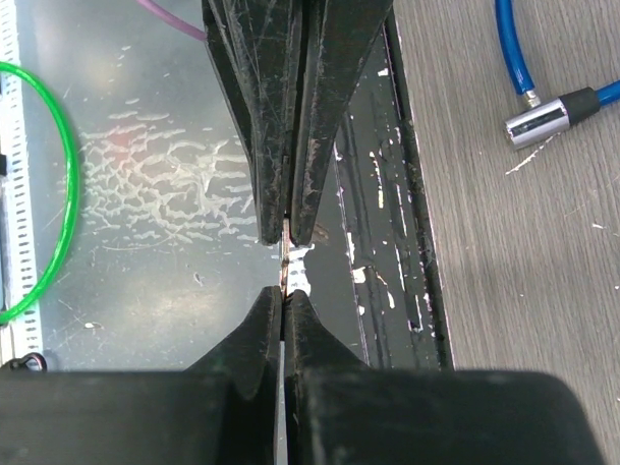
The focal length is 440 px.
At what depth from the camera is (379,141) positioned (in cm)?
38.5

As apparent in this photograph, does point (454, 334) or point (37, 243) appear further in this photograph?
point (37, 243)

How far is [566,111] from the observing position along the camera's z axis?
0.32 meters

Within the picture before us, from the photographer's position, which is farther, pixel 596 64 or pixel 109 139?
pixel 109 139

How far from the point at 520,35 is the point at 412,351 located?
0.868ft

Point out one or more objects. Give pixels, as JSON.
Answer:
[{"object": "key", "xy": [284, 260]}]

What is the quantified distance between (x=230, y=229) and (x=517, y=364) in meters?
0.28

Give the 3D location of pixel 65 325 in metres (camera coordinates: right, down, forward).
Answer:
(-0.292, 0.111, 0.509)

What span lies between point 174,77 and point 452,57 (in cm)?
28.2

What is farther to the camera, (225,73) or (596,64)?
(596,64)

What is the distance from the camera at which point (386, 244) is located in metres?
0.38

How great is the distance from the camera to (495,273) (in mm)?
347

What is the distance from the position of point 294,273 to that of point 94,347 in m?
0.27

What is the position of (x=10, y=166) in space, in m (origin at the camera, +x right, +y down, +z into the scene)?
(-0.397, -0.088, 0.565)

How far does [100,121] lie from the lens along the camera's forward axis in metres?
0.51

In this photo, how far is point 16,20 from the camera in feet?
1.88

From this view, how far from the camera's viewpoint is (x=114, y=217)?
0.49m

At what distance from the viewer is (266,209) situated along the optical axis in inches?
5.04
